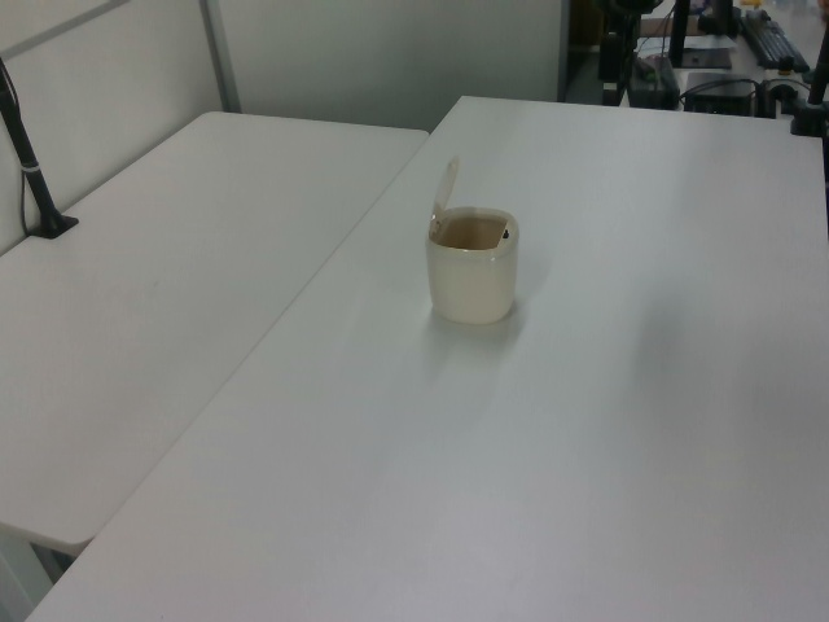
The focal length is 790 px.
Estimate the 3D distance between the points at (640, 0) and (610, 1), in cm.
3.5
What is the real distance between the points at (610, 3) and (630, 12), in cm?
2.6
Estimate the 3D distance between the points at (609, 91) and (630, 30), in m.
0.08
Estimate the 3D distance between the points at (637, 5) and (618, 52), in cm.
6.0
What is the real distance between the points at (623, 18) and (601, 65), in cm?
6.0
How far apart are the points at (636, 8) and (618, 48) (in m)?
0.05
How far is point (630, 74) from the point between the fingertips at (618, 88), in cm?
4.1
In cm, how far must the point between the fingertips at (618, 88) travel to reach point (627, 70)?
4.1
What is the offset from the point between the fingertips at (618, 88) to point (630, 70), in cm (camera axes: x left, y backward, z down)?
-2.1, -1.9, -3.1
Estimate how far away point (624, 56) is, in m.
1.00
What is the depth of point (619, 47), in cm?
96.5
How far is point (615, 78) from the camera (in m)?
0.99
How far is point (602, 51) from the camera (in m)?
0.98
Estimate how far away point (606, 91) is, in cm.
102.4
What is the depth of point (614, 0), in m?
0.96
